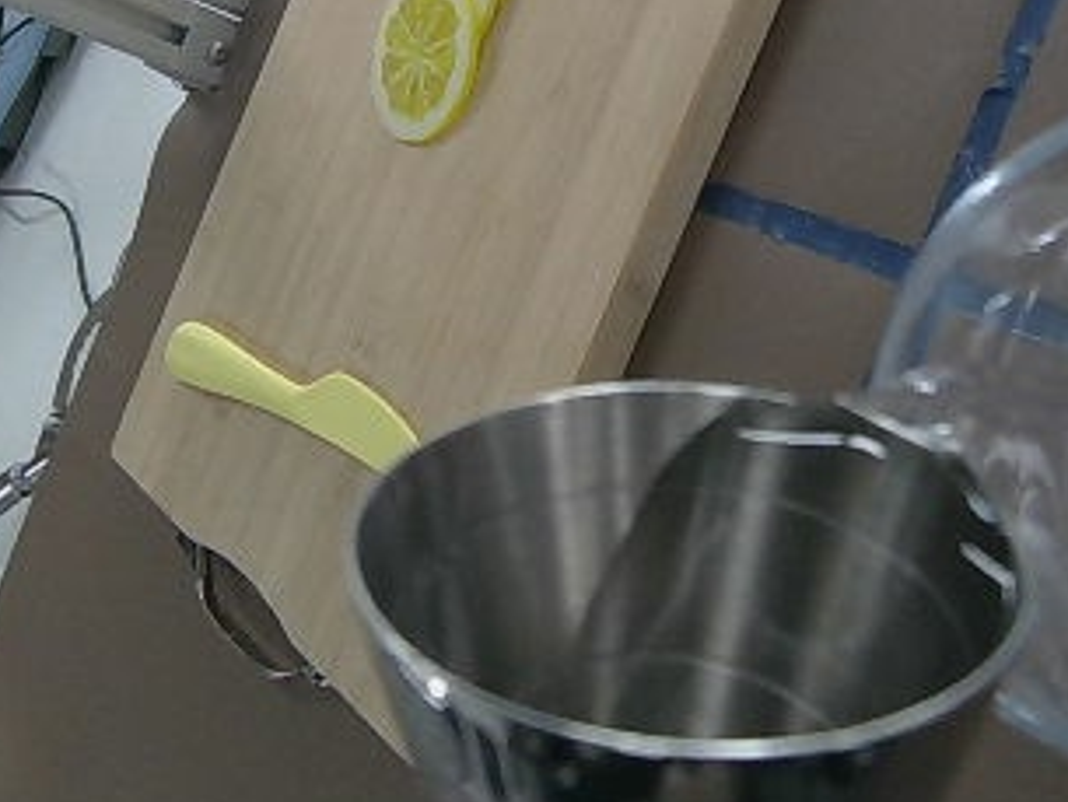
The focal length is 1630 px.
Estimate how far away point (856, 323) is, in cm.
42.1
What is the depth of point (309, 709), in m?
0.542
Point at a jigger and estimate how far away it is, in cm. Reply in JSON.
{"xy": [681, 593], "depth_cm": 18.7}
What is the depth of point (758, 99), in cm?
46.8
